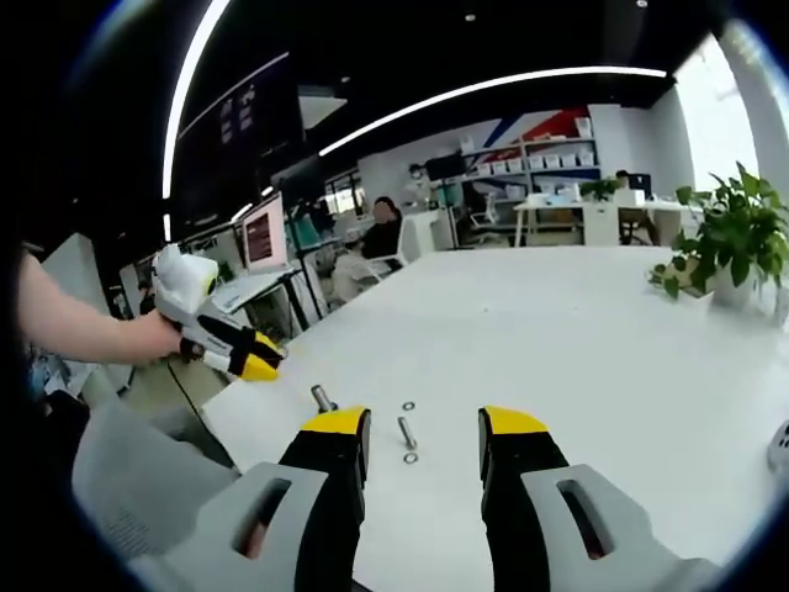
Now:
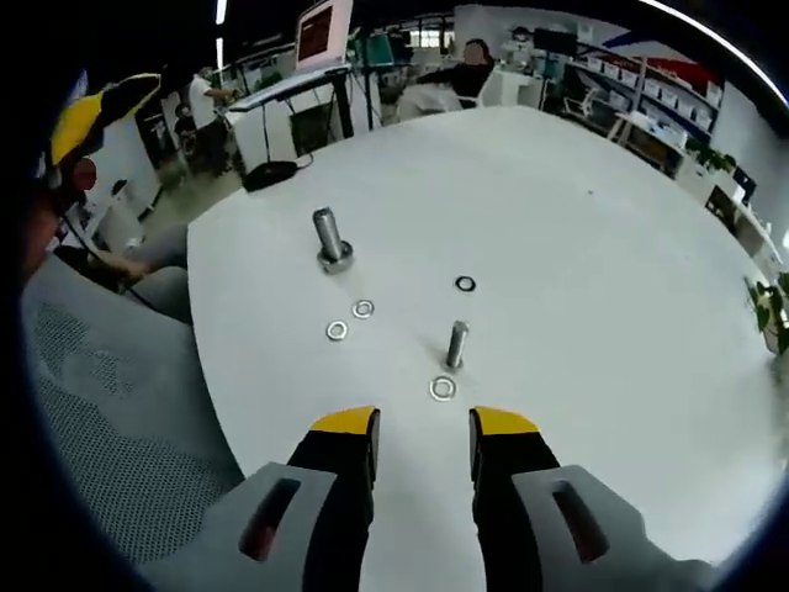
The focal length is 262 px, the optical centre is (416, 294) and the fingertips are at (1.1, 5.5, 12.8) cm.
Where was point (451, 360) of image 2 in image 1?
[409, 442]
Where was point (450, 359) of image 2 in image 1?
[409, 442]
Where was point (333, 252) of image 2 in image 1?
[326, 409]
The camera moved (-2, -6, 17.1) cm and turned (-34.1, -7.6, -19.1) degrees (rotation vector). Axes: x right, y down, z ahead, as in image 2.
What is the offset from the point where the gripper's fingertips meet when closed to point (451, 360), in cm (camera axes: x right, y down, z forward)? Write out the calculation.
Same point in image 1: (409, 442)
Lens distortion: too large to triangulate
Estimated depth: about 17.7 cm
Right of the camera: about 2.5 cm
Down from the camera: about 4.6 cm
From the fingertips = (right, down, depth) - fingertips = (2.5, 4.6, 17.7) - (1.1, 5.5, 12.8) = (1.4, -0.9, 4.9) cm
Between the fingers? no
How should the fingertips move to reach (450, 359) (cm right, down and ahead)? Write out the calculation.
Same point in image 1: (409, 442)
Lens distortion: too large to triangulate
Estimated depth: about 17.8 cm
Right of the camera = (x - centre x) * depth / focal length = (450 - 416) * 17.8 / 262 = 2.3 cm
Down from the camera = (y - centre y) * depth / focal length = (359 - 294) * 17.8 / 262 = 4.4 cm
From the fingertips = (right, down, depth) - fingertips = (2.3, 4.4, 17.8) - (1.1, 5.5, 12.8) = (1.2, -1.1, 5.0) cm
Between the fingers? no
